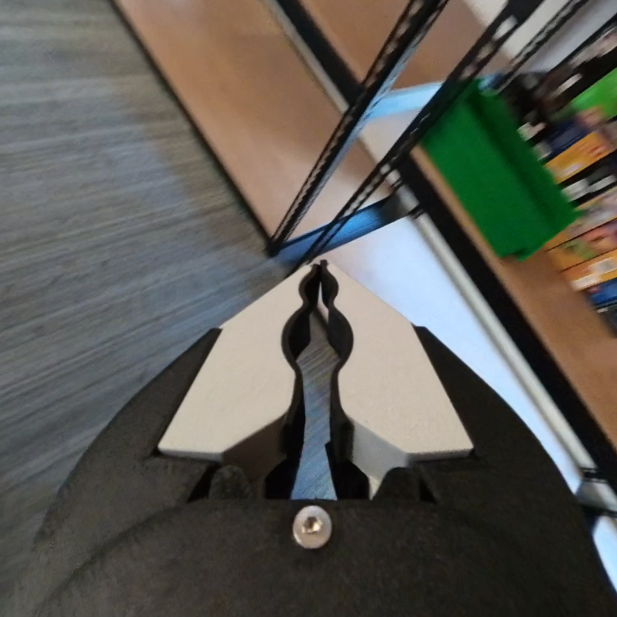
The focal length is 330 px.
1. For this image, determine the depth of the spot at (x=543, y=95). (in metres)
0.566
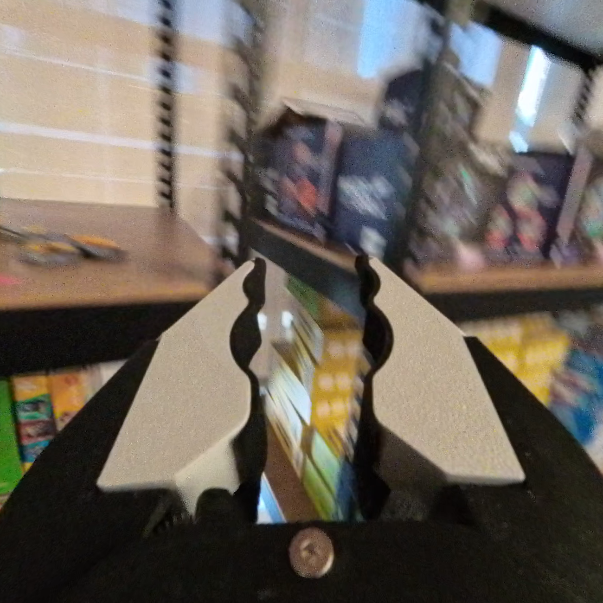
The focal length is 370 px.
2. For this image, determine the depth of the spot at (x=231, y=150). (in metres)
0.285
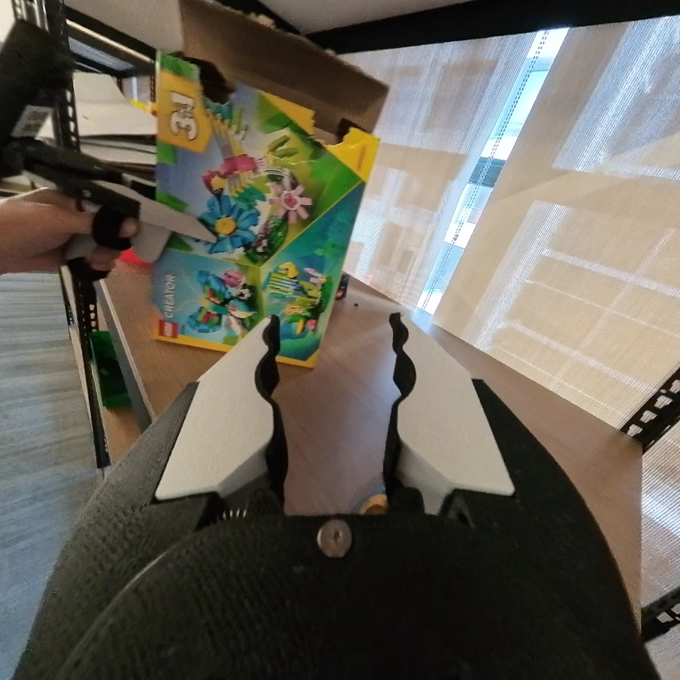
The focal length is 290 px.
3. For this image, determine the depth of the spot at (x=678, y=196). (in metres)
0.409
